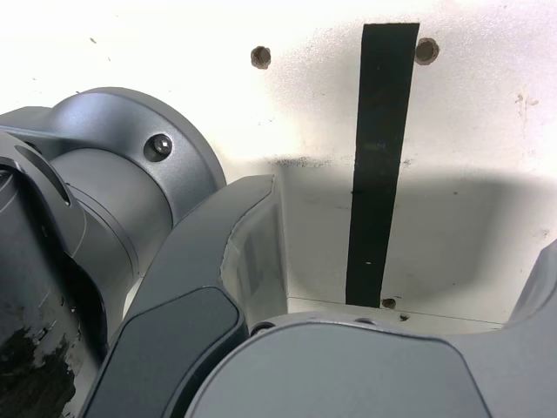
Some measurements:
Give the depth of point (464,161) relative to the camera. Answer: 5.7 inches
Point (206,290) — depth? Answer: 3.0 inches
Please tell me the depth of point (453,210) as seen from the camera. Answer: 6.2 inches
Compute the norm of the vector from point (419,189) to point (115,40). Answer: 6.0 inches
